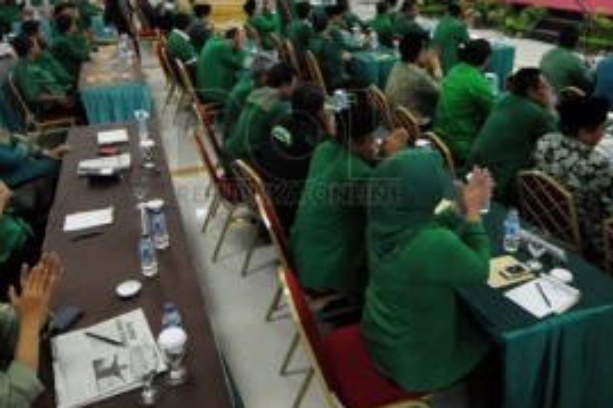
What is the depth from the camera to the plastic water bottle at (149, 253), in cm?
236.7
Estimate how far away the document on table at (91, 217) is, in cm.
277.9
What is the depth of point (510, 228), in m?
2.45
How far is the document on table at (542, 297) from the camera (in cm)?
207.8
